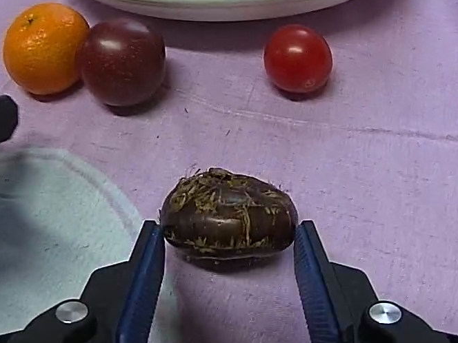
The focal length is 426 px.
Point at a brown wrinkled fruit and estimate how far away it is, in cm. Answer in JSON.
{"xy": [228, 219], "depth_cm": 11.9}
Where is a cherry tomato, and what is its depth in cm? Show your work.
Pixel: (298, 58)
Edges: (265, 46), (330, 78)
Size in pixels = √((330 − 265)² + (78 − 46)²) = 72 px
Real size ≈ 3.1 cm
Distance from the camera = focal length × real size ÷ size in pixels = 426 × 3.1 ÷ 72 = 18.3 cm
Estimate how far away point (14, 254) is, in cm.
14.3
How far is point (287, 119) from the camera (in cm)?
18.0
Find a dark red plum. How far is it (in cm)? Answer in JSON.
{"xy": [122, 61], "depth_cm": 16.7}
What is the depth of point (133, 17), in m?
0.231
